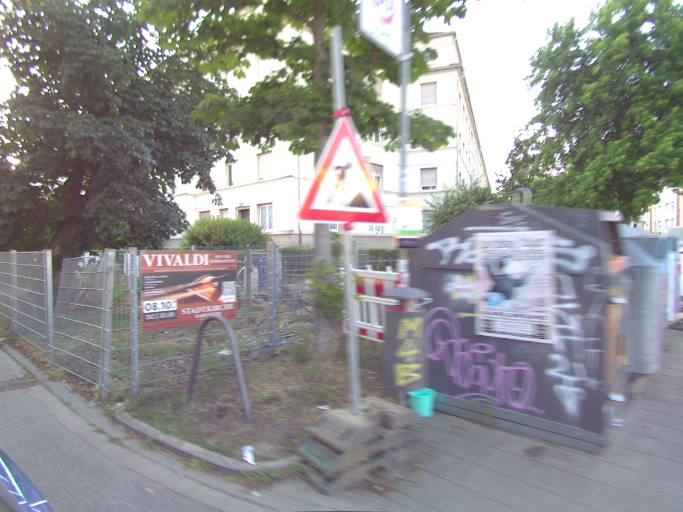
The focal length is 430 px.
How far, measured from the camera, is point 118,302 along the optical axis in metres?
10.4

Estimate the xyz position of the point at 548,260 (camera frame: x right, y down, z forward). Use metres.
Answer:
(1.52, 0.04, 3.13)

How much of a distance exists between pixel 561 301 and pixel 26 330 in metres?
8.52

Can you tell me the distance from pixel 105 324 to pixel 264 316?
3.11 m

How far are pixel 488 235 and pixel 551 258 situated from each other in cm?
50

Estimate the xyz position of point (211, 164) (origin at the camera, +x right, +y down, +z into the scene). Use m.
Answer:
(-3.68, -2.53, 12.09)

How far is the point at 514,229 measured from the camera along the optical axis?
3303 mm

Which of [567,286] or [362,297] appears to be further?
[362,297]

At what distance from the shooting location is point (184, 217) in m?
10.0

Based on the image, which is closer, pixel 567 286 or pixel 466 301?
pixel 567 286

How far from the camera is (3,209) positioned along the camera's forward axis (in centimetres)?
924

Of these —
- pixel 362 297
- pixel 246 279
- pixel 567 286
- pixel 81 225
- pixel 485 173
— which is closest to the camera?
pixel 567 286

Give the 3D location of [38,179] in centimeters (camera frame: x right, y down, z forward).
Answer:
(-659, -162, 925)

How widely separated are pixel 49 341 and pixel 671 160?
17.4 m

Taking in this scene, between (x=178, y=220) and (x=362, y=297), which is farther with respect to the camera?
(x=178, y=220)

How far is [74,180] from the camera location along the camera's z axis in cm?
1024

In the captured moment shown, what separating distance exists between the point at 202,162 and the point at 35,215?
3989mm

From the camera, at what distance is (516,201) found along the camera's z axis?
3263 millimetres

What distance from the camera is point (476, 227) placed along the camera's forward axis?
344 centimetres

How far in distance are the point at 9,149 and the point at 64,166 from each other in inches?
61.5

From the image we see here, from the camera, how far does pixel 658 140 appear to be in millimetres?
14195

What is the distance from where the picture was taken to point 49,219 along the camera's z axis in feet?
34.1

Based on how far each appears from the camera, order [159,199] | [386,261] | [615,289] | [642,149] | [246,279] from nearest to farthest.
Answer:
[615,289], [386,261], [246,279], [159,199], [642,149]
